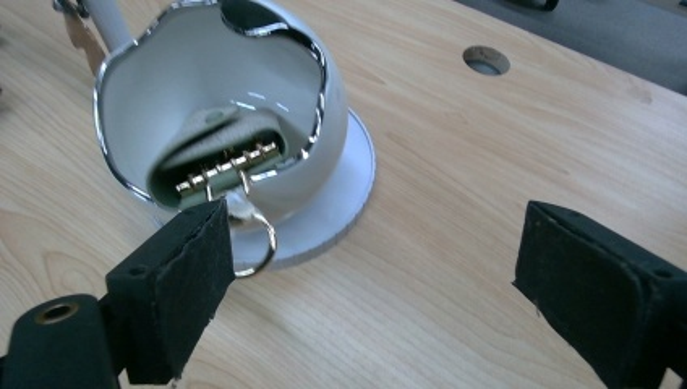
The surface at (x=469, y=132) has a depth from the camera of 304 millimeters.
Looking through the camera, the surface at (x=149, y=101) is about 217 millimeters away.
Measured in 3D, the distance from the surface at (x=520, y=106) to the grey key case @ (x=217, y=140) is 287 millimeters.
